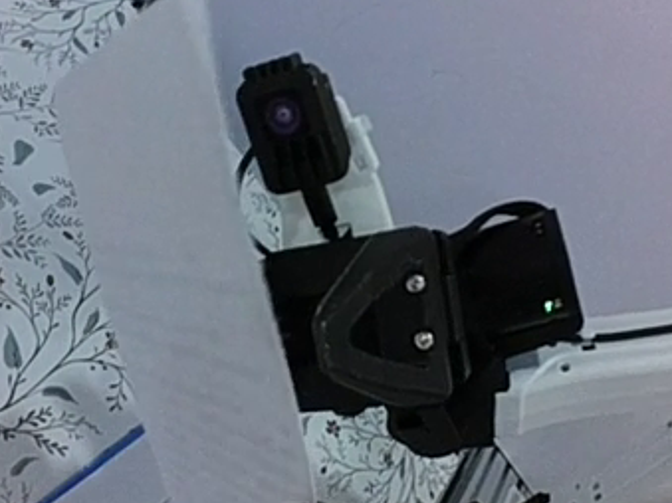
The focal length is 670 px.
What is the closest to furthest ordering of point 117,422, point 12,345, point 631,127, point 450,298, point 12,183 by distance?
1. point 450,298
2. point 12,345
3. point 117,422
4. point 12,183
5. point 631,127

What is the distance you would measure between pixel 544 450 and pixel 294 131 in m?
0.680

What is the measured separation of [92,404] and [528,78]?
20.68 inches

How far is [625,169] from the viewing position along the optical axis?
660 mm

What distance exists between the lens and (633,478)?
0.474m

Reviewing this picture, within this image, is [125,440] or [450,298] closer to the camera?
[450,298]

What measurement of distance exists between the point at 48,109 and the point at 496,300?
0.461 meters

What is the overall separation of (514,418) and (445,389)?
155 millimetres

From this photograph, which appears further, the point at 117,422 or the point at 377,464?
the point at 377,464

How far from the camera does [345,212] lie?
28.2 centimetres

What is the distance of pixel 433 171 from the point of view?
0.753 meters

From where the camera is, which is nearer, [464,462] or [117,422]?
[117,422]

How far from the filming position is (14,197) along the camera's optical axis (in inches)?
20.03

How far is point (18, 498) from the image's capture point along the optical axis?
1.270 ft

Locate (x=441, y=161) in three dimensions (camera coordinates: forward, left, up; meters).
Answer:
(0.746, -0.118, 0.100)

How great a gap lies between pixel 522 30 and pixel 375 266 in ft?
1.739

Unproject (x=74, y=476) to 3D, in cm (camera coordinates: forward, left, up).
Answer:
(42.6, 17.8, -15.8)

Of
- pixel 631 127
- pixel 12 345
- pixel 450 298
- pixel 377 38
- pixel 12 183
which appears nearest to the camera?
pixel 450 298

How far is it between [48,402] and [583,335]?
35.7 cm

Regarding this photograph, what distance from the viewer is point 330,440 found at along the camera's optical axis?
0.628 m

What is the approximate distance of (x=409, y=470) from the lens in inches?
27.03

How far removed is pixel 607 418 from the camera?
2.482 ft

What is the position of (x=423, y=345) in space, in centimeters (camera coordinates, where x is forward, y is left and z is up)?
(24.3, -3.2, -3.4)
